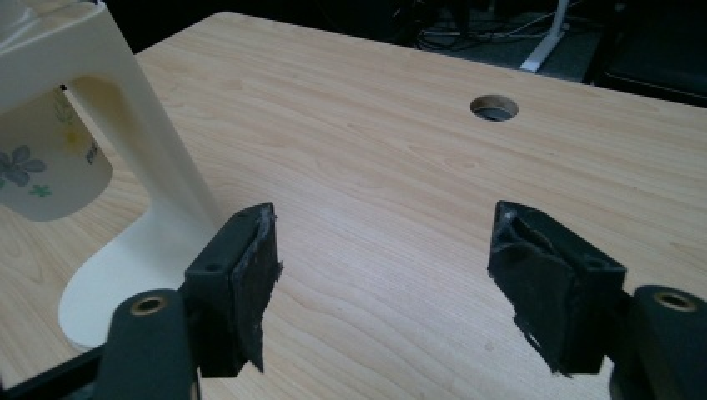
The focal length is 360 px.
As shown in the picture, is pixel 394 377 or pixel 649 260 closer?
pixel 394 377

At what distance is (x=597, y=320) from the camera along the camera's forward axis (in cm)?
6.8

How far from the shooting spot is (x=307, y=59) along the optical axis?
0.509 m

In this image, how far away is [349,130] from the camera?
0.388m

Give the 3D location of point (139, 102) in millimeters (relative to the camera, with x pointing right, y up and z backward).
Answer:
(-110, 50, -186)

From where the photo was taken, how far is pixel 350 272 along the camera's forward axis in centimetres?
27.2

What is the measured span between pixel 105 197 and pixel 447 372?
35.0 centimetres

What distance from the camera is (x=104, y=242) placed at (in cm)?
31.8

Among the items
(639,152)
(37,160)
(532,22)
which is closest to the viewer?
(37,160)

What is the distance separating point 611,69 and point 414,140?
0.741m

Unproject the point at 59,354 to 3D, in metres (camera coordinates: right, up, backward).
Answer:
(-0.206, -0.109, -0.253)

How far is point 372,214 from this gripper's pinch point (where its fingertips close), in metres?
0.195

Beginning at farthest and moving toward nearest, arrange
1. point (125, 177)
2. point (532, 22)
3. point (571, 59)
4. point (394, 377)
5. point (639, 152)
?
point (532, 22) → point (571, 59) → point (125, 177) → point (639, 152) → point (394, 377)

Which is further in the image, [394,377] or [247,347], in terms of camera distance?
[394,377]

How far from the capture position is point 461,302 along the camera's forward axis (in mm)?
247

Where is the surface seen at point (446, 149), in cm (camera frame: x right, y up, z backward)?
(9.0, 4.9, -35.2)

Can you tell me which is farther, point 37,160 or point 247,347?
point 37,160

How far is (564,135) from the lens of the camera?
347mm

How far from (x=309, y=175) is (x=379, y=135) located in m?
0.087

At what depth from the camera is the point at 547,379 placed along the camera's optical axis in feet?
0.691

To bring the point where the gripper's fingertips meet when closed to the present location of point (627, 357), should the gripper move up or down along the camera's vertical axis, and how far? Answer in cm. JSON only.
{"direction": "down", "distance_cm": 2.1}

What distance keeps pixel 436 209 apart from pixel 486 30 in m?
1.852

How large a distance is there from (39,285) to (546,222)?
373 millimetres

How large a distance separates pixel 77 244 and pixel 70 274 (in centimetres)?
3.3

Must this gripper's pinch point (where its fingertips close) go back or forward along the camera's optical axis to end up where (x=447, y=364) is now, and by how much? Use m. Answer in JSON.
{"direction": "forward", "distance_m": 0.109}

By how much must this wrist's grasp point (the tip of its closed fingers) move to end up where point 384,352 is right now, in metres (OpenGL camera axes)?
(0.011, -0.091, -0.118)

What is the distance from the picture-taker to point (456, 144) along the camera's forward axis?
35.5 centimetres
